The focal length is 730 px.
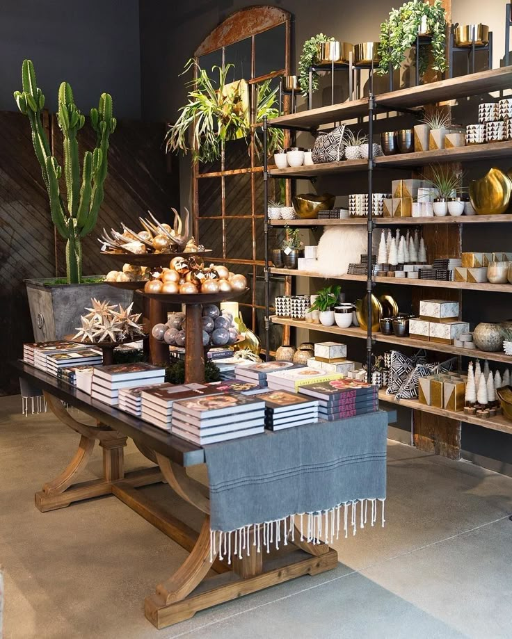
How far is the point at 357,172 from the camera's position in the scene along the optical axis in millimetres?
5117

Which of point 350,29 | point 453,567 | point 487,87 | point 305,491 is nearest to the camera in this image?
point 305,491

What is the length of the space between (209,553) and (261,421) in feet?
1.94

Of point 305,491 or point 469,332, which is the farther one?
point 469,332

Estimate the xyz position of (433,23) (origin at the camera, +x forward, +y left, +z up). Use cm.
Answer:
(416, -102, 170)

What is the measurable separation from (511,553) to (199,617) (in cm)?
144

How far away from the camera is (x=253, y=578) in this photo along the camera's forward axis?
9.29 feet

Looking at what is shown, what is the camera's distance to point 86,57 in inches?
287

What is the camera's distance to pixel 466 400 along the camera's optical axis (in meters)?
4.11

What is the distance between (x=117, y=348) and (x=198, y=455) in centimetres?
125

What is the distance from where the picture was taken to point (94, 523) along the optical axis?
3.56 meters

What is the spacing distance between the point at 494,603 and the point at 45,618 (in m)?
1.69

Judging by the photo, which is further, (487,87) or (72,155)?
(72,155)

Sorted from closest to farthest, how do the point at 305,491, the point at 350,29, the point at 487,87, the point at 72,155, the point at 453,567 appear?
the point at 305,491 → the point at 453,567 → the point at 487,87 → the point at 350,29 → the point at 72,155

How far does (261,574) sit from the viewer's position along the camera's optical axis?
2.85m

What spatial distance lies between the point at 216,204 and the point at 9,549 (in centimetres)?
403

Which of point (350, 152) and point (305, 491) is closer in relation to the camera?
point (305, 491)

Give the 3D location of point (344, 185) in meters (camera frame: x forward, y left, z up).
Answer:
(5.24, -0.64, 0.96)

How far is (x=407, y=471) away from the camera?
4.28 metres

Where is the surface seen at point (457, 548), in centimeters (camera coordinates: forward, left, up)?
(326, -90, -103)

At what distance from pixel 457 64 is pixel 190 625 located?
346cm

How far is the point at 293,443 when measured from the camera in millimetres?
2529

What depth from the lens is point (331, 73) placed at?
198 inches
